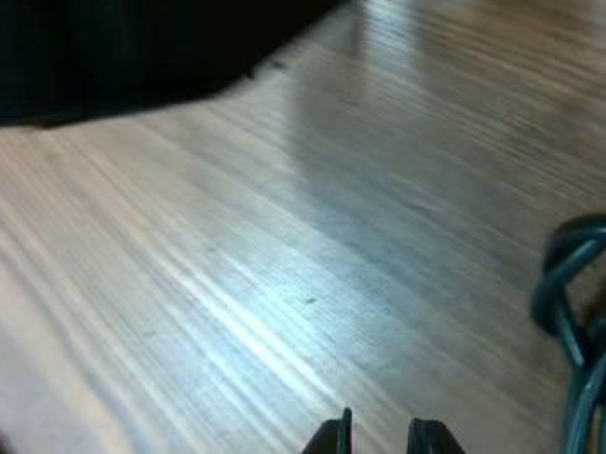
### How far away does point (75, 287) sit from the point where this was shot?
13.3 in

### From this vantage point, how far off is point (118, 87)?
3.3 in

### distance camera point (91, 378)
13.1 in

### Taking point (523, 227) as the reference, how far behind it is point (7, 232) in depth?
8.5 in

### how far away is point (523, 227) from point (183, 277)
6.6 in

